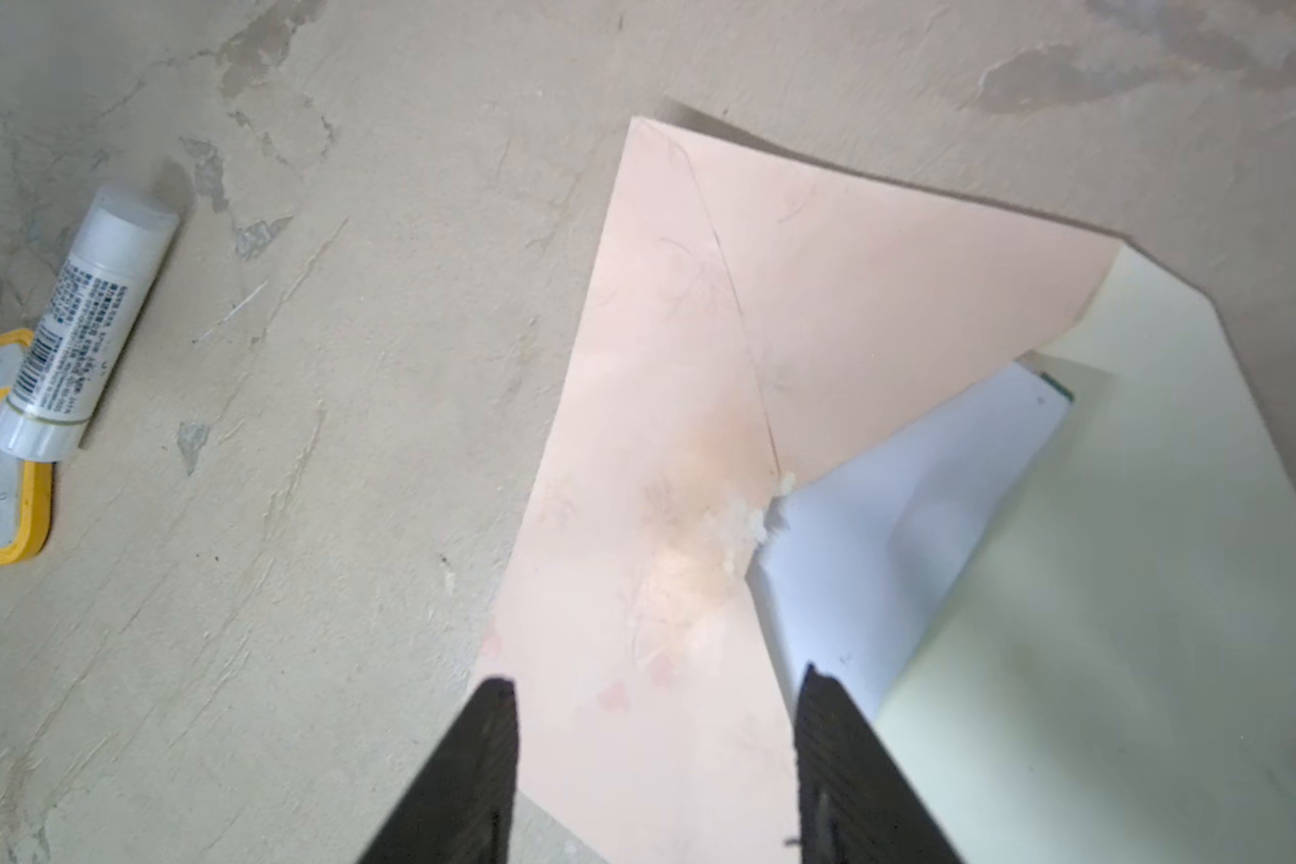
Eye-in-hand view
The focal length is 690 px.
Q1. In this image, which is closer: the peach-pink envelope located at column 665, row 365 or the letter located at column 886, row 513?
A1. letter

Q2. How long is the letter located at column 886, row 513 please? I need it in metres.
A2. 0.071

